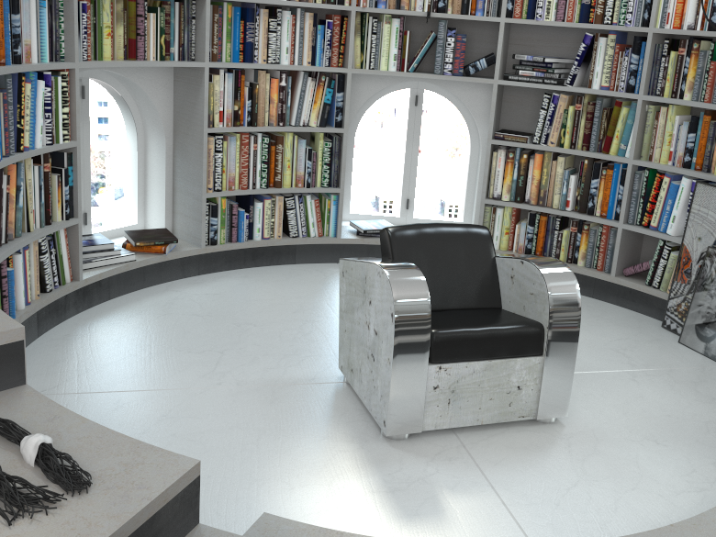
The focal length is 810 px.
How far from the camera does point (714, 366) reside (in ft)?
13.6

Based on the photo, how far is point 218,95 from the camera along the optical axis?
4.78 m

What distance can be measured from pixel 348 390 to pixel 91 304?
63.3 inches

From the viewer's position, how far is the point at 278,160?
5133 mm

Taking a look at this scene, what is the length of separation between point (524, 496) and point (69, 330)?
2.37m

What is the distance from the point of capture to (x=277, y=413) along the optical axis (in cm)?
336

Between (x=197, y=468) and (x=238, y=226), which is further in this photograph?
(x=238, y=226)

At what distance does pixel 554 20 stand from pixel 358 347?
2641mm

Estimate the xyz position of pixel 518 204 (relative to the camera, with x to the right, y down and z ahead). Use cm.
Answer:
(104, -42, 523)

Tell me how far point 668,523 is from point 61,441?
1.99 metres

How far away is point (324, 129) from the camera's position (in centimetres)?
516

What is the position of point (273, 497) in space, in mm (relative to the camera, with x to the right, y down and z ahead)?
(-286, 773, 2784)

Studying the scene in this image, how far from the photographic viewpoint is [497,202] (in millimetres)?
5284

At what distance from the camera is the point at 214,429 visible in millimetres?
3208

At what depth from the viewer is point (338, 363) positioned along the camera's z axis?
389cm

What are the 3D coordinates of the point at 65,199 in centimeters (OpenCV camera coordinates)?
(-145, -34, 405)

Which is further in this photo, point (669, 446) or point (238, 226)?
point (238, 226)

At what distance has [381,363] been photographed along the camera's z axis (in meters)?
3.19

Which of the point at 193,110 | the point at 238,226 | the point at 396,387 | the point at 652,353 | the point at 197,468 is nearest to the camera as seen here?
the point at 197,468

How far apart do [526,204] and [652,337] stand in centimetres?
122

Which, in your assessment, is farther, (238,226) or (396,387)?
(238,226)

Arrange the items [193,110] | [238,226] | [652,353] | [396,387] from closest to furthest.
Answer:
[396,387]
[652,353]
[193,110]
[238,226]

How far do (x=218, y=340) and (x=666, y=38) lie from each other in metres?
3.09
